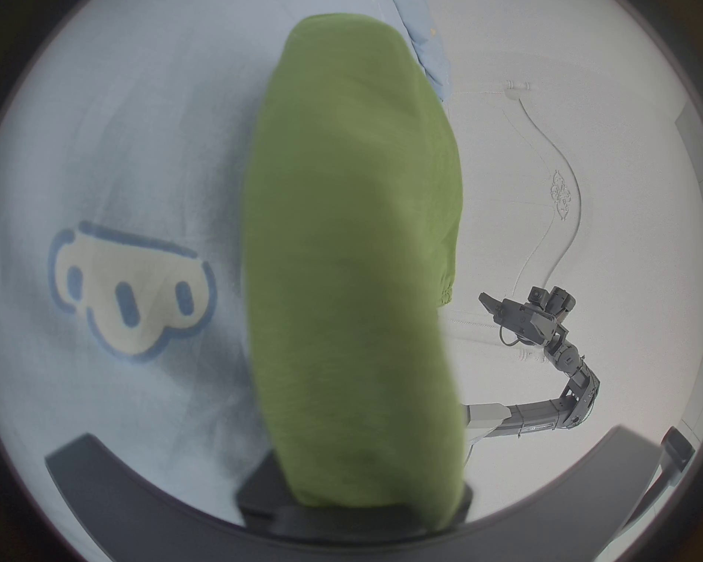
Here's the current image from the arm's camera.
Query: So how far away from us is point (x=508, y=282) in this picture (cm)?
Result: 65.0 cm
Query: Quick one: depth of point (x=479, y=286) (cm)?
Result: 71.1 cm
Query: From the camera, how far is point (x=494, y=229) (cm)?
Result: 67.4 cm
